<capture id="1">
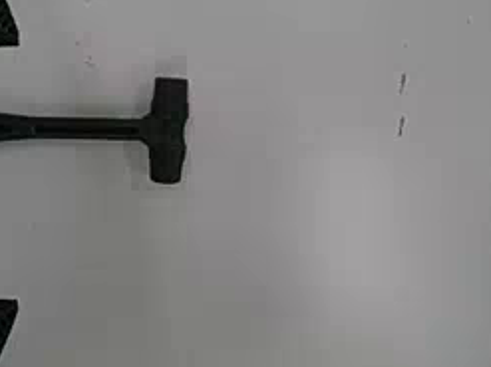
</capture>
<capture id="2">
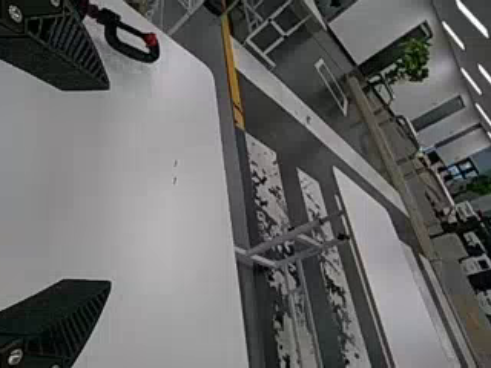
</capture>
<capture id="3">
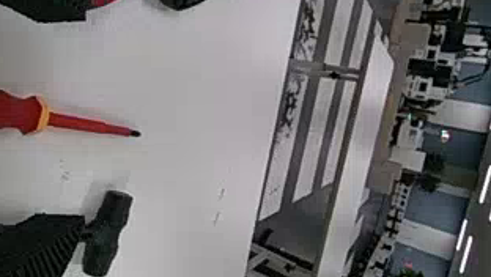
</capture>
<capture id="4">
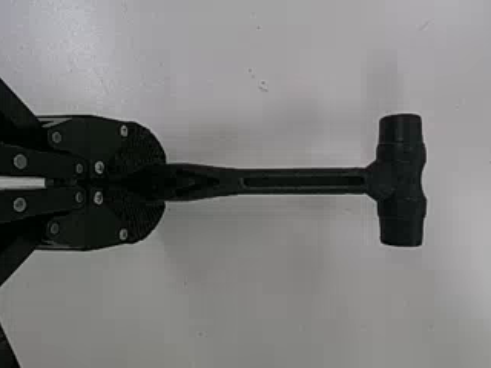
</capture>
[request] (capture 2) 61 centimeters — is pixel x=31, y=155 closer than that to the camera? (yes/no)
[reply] Yes
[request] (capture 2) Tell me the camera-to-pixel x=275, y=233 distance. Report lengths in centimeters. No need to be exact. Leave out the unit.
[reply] 227
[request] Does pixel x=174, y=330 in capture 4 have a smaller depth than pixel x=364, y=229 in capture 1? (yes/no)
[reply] Yes
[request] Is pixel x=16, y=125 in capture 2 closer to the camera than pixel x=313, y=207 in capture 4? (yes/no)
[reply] No
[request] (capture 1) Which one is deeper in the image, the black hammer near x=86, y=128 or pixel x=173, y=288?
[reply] pixel x=173, y=288
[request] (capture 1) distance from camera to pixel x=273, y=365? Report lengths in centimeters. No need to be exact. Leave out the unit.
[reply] 40
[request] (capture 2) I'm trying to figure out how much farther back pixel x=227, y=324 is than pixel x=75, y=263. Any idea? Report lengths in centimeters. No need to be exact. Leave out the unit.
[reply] 14
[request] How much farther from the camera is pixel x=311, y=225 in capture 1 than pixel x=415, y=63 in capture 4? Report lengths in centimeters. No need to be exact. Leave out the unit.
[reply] 15
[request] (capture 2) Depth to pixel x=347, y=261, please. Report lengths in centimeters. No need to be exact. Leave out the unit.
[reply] 302
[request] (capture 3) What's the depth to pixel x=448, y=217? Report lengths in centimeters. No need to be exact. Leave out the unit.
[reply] 1181
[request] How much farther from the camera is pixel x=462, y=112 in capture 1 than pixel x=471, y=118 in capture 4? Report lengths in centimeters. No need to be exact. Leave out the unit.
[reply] 18
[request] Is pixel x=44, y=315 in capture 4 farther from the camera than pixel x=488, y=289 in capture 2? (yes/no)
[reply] No
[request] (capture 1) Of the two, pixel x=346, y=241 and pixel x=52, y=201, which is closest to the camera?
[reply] pixel x=52, y=201
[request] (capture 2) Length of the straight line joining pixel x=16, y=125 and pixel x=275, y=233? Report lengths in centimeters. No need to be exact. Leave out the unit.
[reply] 197
